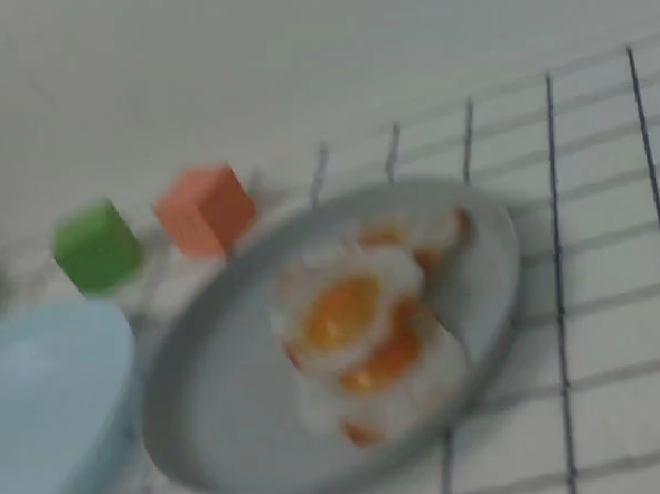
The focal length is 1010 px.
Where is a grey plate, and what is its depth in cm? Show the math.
Position in the image: (232, 445)
Edges: (156, 463), (515, 232)
Apparent size = sqrt((515 - 156)^2 + (463 - 232)^2) = 427 px
Physical size: about 18.3 cm
Depth = focal length * physical size / apparent size = 1010 * 18.3 / 427 = 43.3 cm
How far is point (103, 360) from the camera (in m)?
0.53
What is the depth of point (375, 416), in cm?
40.7
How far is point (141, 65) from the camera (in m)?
0.63
